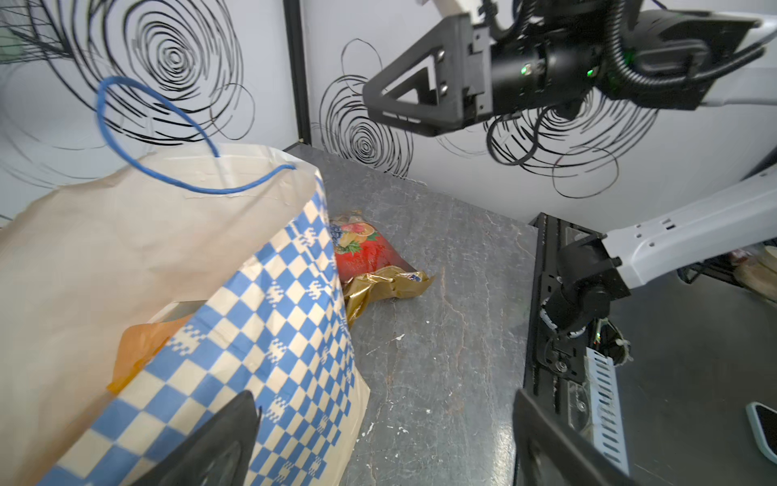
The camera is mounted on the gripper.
the bag near <125, 245> approach depth from the gripper tips = 18.8 cm
L/R of the bag near <125, 245> w.r.t. gripper = left
